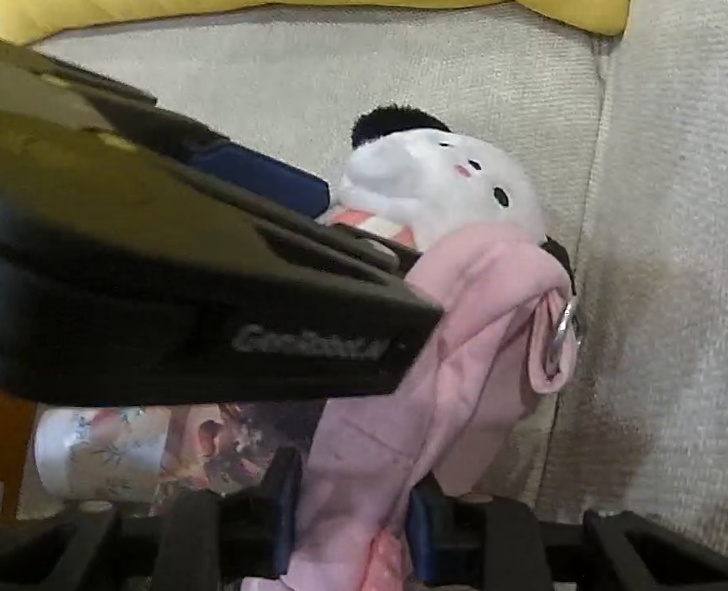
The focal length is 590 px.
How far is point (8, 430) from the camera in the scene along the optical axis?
0.741 ft

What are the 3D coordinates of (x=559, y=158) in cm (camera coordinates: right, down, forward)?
(7.2, -5.1, 21.2)

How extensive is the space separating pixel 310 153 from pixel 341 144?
1.3cm

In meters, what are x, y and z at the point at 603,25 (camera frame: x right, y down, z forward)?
(0.099, -0.113, 0.221)

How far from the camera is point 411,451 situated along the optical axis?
0.332 ft

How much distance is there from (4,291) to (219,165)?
0.276ft

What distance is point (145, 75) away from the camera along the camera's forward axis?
28.5 centimetres

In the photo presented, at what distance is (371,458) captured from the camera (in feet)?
0.332

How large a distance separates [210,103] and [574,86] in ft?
0.520

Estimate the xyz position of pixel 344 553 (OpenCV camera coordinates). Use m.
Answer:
(-0.003, 0.045, 0.100)

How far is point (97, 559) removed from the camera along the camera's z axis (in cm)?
6.2

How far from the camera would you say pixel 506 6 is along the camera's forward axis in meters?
0.244

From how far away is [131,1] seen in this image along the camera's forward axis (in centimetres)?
29.0

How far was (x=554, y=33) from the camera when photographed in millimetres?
231

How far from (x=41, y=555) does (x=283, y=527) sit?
0.036 metres

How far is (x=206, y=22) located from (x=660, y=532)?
301mm

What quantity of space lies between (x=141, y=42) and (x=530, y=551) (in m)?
0.315

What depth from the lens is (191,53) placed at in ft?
0.912
